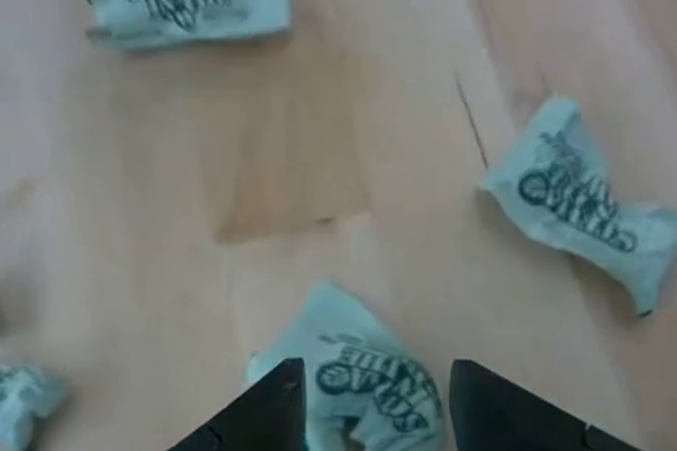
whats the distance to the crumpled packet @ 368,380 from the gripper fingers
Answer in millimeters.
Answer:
Roughly 8 millimeters
